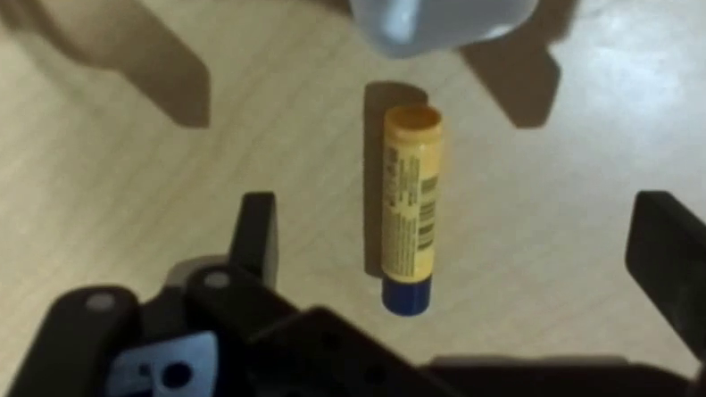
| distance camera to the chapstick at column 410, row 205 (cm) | 18.9 |
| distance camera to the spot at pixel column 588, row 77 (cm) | 18.3 |
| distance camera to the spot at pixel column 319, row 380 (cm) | 8.7 |
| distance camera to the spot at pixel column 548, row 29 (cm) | 17.5 |
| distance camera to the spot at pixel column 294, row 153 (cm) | 19.7 |
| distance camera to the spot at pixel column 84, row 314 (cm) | 10.3 |
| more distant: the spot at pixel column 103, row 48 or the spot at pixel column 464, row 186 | spot at pixel column 464, row 186 |
